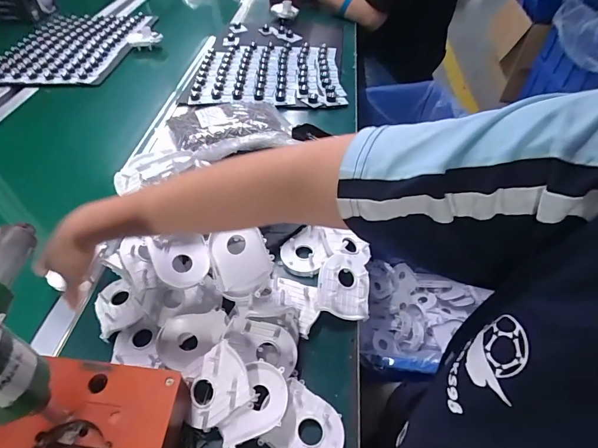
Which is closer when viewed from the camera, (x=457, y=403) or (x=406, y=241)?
(x=457, y=403)

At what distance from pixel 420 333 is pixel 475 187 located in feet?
2.198

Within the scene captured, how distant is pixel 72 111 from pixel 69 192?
201mm

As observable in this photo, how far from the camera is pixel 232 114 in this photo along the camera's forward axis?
677 millimetres

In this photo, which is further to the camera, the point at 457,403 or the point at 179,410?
the point at 179,410

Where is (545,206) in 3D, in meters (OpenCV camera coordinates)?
(0.131, -0.010, 0.209)

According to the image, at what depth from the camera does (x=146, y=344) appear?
0.406 metres

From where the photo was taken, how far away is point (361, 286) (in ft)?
1.530

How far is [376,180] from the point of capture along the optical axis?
26.5cm

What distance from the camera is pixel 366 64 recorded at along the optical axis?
1.134m

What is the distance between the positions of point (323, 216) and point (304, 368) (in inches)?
7.46

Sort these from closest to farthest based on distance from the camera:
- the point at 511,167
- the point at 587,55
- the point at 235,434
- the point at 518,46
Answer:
1. the point at 511,167
2. the point at 235,434
3. the point at 587,55
4. the point at 518,46

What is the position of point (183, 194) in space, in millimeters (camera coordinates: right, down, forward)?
(-104, -26, 318)

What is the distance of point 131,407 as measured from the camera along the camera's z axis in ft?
1.025

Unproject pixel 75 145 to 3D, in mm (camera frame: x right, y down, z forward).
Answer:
(-548, -193, 841)

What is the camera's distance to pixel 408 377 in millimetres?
568

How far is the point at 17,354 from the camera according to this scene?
0.201 metres

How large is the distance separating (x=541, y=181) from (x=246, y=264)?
0.287 metres

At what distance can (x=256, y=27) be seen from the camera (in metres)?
1.010

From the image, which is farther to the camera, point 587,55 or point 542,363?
point 587,55

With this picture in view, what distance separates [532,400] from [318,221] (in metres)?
0.189

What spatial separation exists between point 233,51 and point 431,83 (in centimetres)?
56.6

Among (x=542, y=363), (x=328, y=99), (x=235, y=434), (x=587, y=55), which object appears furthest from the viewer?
(x=587, y=55)
